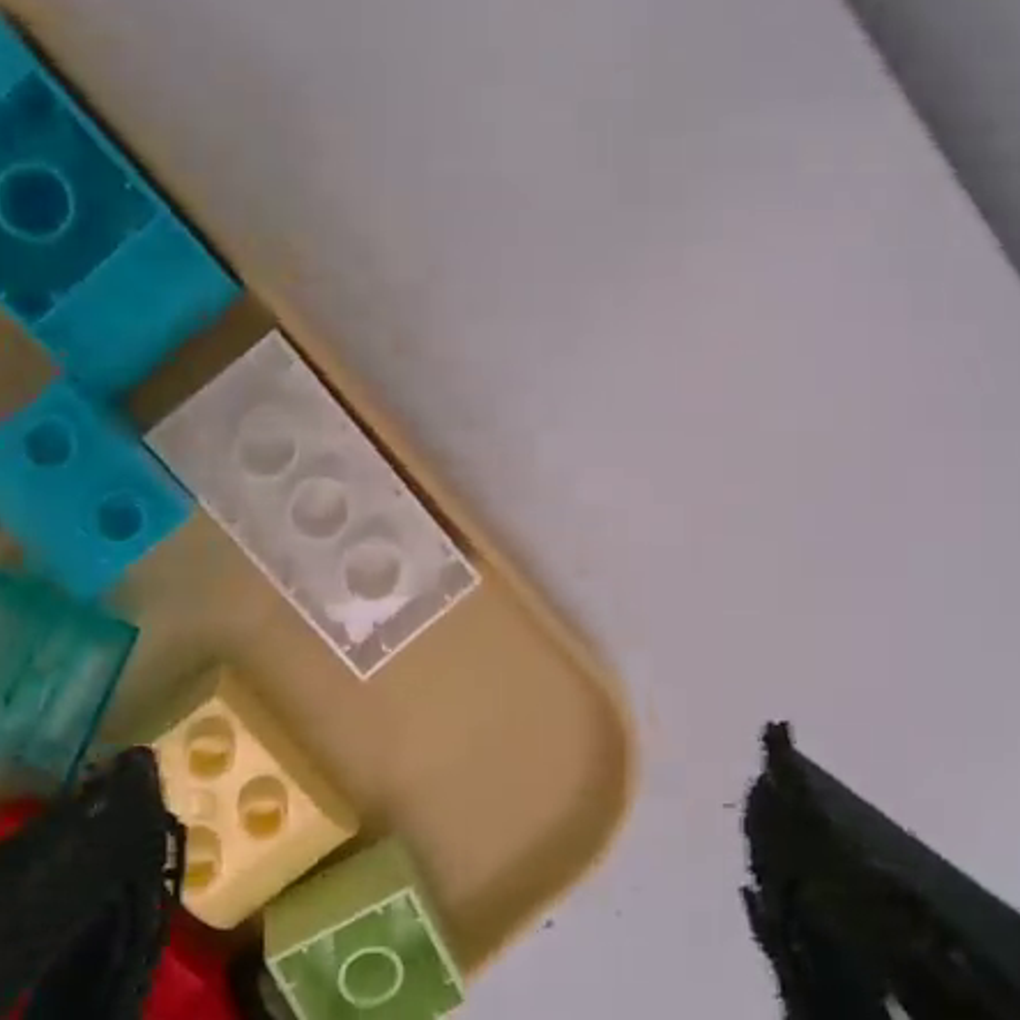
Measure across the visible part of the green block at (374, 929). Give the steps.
True size ≈ 3.7 cm
Edge pixels: (263, 929), (440, 929)
Size in the image = 440 − 263 = 177 px
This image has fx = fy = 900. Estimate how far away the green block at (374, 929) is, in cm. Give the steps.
Depth = focal length × true size ÷ size in the image = 900 × 3.7 ÷ 177 = 18.8 cm
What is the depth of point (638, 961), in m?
0.220
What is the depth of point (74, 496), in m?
0.152
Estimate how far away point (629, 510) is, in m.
0.202
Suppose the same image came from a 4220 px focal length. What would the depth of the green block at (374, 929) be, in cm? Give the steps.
Depth = focal length × true size ÷ size in the image = 4220 × 3.7 ÷ 177 = 88.2 cm
